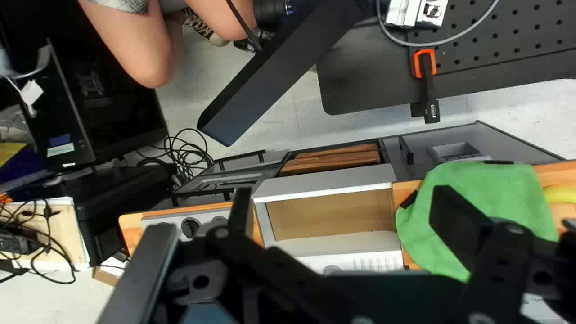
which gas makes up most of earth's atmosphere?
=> Nitrogen
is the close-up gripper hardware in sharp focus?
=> No, it's a bit blurry
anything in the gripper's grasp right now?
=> It doesn't clearly appear to be holding anything, though its dark parts overlap the green cloth in view.
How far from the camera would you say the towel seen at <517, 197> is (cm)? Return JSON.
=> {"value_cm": 65.5}
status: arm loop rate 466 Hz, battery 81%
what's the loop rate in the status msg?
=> 466 Hz
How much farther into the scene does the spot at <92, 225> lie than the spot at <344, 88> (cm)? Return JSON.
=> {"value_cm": 50.4}
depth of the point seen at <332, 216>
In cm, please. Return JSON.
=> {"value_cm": 87.1}
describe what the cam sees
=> A top-down view of a cluttered work area with dark gripper hardware in front, a green cloth, an open white-and-wood box-like unit, tangled black cables and part of a seated person.
